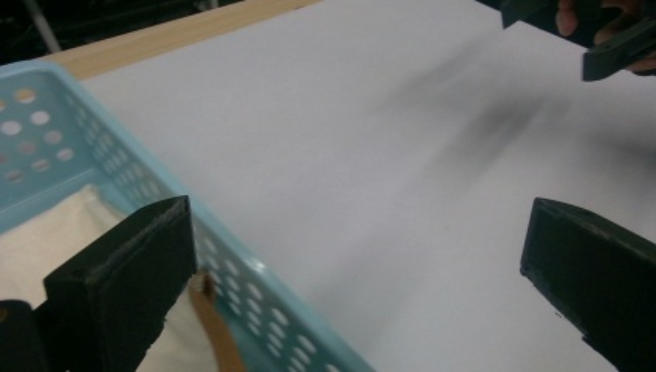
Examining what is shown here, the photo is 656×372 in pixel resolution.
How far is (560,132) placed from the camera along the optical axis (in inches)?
14.18

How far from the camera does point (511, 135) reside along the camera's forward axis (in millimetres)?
346

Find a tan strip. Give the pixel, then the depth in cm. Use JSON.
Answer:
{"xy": [217, 332], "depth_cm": 18.6}

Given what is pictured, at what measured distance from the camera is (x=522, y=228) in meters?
0.27

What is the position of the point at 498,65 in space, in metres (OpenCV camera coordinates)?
(0.222, -0.156, 0.434)

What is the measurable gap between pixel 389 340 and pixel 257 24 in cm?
39.4

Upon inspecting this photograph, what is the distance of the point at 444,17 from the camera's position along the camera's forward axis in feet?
1.65

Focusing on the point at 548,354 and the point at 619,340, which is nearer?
the point at 619,340

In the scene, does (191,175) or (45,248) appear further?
(191,175)

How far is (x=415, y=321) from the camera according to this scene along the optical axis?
0.21m

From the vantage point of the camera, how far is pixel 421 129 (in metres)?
0.33

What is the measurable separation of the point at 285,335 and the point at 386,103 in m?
0.27

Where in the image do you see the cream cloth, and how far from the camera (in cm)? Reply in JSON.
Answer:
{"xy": [47, 233], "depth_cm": 20.3}

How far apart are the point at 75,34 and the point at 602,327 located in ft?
6.68

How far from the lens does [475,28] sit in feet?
1.62

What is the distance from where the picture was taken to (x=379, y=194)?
0.28 m

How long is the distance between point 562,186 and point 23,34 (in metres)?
2.00

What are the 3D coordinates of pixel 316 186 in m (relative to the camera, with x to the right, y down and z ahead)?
(-0.010, 0.001, 0.272)

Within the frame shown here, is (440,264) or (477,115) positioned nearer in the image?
(440,264)
